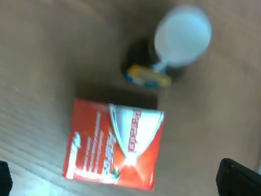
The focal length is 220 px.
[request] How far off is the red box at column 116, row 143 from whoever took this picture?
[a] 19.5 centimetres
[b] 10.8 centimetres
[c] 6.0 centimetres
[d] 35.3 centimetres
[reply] [a]
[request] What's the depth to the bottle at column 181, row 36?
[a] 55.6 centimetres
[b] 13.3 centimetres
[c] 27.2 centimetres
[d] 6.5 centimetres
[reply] [b]
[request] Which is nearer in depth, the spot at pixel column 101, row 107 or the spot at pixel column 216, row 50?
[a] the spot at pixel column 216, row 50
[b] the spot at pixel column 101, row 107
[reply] [b]
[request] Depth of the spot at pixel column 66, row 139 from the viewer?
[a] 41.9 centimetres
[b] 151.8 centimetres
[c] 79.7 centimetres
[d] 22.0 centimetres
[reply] [d]
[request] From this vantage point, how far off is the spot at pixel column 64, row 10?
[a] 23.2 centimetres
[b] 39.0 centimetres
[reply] [a]
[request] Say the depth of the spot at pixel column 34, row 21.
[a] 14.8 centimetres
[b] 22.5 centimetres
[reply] [b]
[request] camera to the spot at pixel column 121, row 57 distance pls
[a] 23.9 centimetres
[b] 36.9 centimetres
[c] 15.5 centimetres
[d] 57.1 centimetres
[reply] [a]
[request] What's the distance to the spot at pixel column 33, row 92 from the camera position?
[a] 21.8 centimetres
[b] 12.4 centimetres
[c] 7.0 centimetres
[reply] [a]
